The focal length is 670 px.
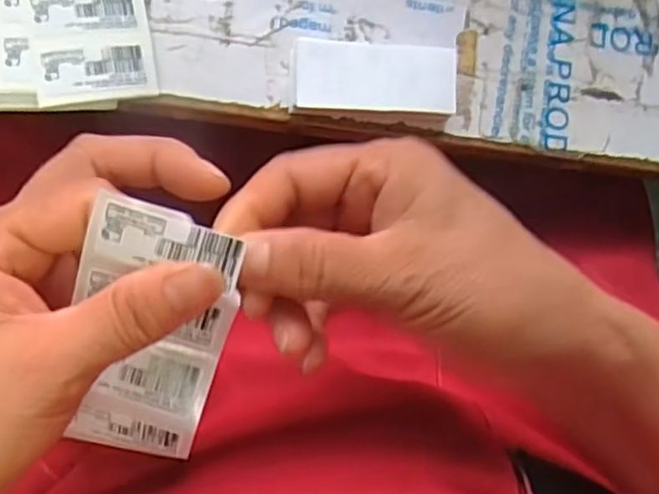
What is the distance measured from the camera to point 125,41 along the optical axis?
295mm

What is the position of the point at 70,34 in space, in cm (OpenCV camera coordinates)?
(-11.2, -9.2, 28.7)

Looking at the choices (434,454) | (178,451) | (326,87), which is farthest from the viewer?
(326,87)

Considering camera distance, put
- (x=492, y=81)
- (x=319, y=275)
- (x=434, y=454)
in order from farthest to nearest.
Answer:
1. (x=492, y=81)
2. (x=434, y=454)
3. (x=319, y=275)

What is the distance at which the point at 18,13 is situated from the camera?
283 millimetres

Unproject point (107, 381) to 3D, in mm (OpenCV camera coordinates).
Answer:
(-75, 45, 223)

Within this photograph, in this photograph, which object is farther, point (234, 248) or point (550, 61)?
point (550, 61)

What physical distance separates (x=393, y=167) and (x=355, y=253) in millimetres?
35

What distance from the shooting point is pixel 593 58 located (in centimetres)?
35.6

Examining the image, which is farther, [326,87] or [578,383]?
[326,87]

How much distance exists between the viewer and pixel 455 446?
0.271 m

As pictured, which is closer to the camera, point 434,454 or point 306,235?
point 306,235

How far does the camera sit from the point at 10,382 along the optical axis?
0.186 metres

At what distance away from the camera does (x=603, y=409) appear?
243 mm

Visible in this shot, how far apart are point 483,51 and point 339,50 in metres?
0.083

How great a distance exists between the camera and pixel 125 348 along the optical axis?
0.648 feet

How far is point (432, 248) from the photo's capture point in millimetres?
212

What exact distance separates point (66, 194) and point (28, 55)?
114mm

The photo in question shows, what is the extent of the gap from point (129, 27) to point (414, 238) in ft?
0.561

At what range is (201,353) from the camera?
0.739ft

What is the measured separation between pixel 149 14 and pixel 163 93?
37 millimetres

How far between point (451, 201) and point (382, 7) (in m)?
0.155

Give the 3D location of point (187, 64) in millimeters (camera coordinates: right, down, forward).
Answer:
(-67, -85, 312)
